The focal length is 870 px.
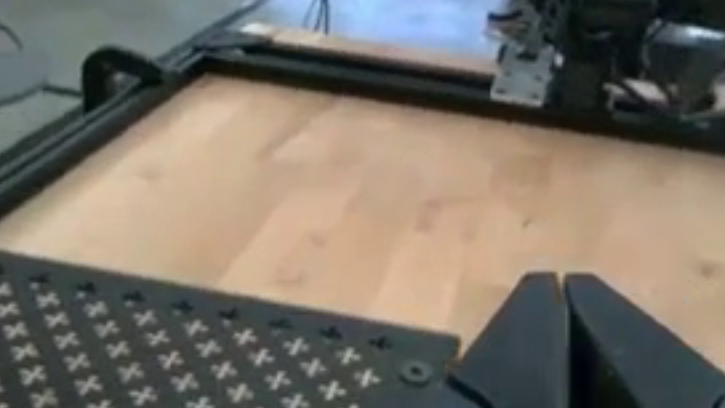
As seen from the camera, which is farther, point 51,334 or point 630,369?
point 51,334

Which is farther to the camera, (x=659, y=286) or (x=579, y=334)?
(x=659, y=286)

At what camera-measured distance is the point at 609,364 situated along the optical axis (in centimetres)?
7.9

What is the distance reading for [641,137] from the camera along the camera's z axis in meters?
0.773

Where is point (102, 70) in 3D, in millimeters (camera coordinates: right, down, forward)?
(-227, -119, 796)

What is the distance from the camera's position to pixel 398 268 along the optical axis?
56.5 cm

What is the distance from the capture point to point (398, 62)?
885 mm

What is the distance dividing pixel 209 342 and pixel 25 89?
0.291ft

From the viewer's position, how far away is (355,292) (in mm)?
541

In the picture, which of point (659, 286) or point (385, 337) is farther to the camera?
point (659, 286)

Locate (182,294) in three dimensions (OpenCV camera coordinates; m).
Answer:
(-0.056, 0.028, 0.287)

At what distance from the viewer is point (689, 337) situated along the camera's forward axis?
0.508 metres

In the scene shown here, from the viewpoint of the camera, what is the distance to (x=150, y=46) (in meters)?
3.557

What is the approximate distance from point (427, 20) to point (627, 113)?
302.7 centimetres

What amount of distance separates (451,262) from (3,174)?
0.308 m

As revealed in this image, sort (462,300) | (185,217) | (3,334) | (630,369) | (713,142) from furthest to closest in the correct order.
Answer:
1. (713,142)
2. (185,217)
3. (462,300)
4. (3,334)
5. (630,369)

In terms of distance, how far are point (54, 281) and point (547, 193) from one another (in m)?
0.450

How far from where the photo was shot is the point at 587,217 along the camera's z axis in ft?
2.100

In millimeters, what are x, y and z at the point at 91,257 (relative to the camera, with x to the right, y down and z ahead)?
(-165, 32, 562)

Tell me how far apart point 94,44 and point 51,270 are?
3.451 meters

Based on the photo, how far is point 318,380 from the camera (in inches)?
9.83

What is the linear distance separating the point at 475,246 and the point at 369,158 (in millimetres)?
154

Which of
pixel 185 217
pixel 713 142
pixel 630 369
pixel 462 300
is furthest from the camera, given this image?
pixel 713 142
